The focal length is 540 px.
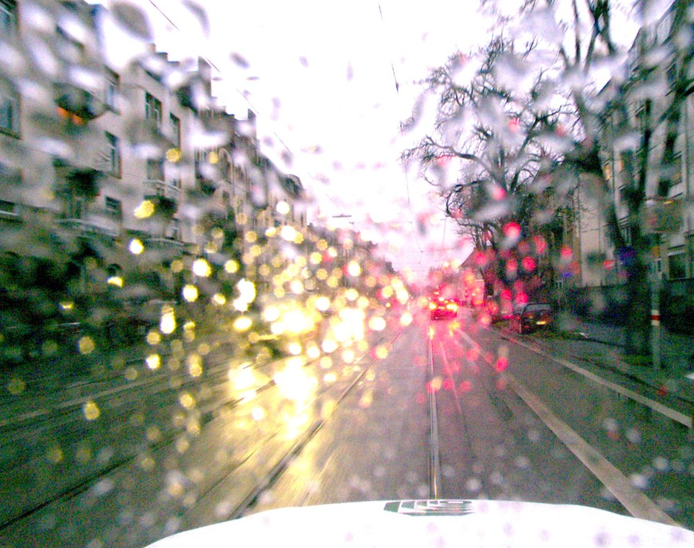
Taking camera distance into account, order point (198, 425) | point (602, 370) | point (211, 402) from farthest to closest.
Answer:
1. point (602, 370)
2. point (211, 402)
3. point (198, 425)

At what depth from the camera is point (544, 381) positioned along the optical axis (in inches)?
372

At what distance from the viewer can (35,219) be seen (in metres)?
25.8

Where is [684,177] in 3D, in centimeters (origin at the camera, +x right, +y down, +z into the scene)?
(1949, -550, 2877)

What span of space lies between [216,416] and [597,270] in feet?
166

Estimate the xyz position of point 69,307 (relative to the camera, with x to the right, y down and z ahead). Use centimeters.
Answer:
(-840, 108, 1808)

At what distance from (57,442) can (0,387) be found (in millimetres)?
5977

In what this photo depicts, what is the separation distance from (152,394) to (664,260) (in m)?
31.7

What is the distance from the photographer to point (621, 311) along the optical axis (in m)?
23.7

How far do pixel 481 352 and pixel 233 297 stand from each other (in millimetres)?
21783

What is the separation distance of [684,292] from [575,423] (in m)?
14.6

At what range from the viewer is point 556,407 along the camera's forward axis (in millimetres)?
7102

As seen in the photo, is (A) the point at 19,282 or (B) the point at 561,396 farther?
(A) the point at 19,282

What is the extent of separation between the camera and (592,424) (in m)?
6.16

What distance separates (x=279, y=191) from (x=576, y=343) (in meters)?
51.0

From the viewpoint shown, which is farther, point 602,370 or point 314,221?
point 314,221

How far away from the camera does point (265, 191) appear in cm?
5921

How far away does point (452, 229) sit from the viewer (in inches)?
2127

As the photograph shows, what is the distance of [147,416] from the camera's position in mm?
7791

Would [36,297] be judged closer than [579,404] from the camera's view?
No

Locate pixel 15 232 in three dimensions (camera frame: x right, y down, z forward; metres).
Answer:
(-13.45, -1.62, 24.61)

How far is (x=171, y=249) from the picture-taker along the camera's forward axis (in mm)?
36945

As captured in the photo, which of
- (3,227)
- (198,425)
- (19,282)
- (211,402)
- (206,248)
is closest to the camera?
(198,425)
